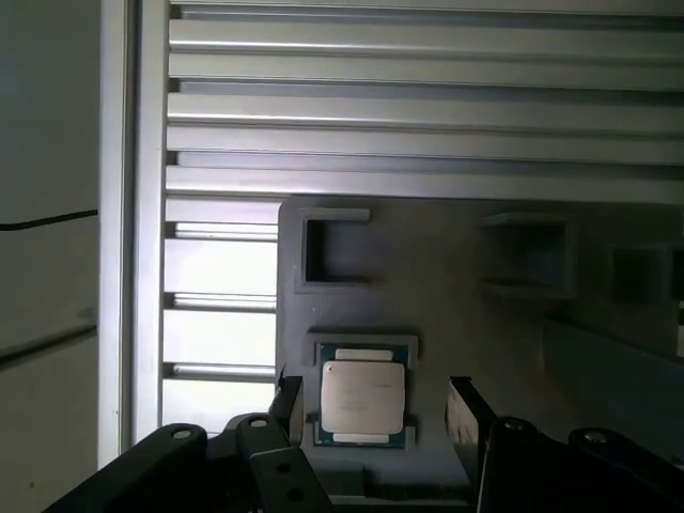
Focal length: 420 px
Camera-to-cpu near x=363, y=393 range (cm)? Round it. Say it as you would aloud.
Twenty-one centimetres
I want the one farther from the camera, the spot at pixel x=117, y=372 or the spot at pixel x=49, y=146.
The spot at pixel x=49, y=146
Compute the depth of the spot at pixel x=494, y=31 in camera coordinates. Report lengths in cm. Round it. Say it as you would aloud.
Twenty-three centimetres
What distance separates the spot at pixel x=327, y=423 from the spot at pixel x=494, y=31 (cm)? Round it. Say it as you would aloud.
Twenty-three centimetres
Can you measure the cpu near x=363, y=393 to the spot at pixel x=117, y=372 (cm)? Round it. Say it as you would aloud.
Fourteen centimetres
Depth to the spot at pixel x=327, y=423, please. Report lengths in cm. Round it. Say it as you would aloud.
Twenty-one centimetres
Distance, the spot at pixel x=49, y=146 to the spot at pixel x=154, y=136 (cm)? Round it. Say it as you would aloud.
One hundred six centimetres
